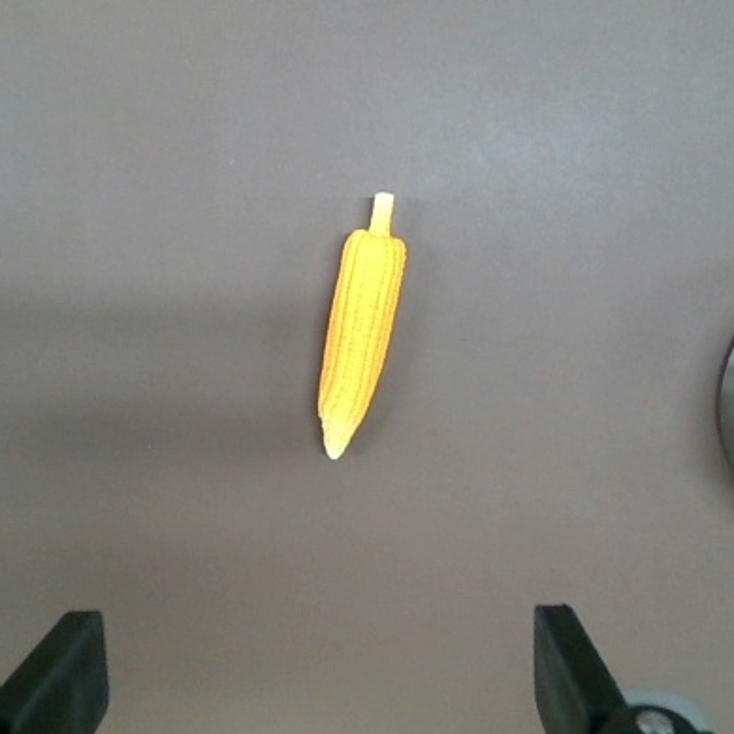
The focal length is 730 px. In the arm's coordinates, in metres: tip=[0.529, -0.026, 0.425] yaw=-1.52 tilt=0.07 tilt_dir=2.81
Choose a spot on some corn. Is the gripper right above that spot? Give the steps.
Corn: pixel (373, 255)
Spot straight below the gripper: (364, 339)
Error right in the picture: about 0.007 m
Error up in the picture: about 0.062 m
Picture right, in the arm's axes = (cos(yaw), sin(yaw)) = (cos(-1.52), sin(-1.52)) = (0.051, -0.999)
Picture up, in the arm's axes = (-sin(yaw), cos(yaw)) = (0.999, 0.051)
Move = error right * picture right + error up * picture up = 0.007 * (0.051, -0.999) + 0.062 * (0.999, 0.051) = (0.062, -0.004) m
Goal = tip + move = (0.529, -0.026) + (0.062, -0.004) = (0.591, -0.030) m
Length of the move = sqrt(0.062^2 + (-0.004)^2) = 0.062 m
Lined up (within 0.02 m)? 0.062 >= 0.02, so no
